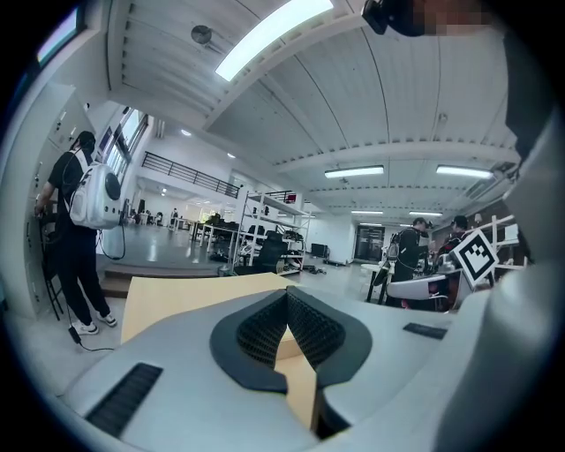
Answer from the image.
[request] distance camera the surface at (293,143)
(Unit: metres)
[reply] 2.33 meters
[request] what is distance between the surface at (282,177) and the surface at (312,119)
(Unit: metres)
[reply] 1.99 meters
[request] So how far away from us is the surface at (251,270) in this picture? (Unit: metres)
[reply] 1.91 meters
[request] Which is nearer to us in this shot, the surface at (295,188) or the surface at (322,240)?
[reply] the surface at (295,188)
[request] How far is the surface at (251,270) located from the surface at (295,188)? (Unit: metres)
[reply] 2.93 meters
